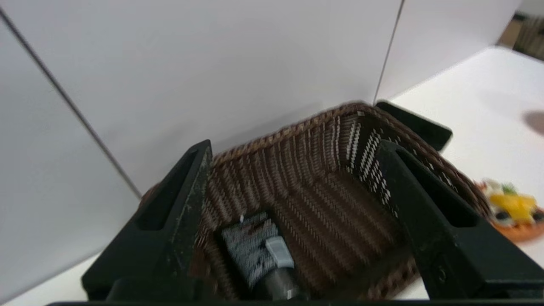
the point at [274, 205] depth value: 0.365m
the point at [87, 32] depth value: 0.191m
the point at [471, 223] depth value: 0.077m
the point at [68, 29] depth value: 0.184m
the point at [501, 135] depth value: 0.437m
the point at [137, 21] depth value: 0.203m
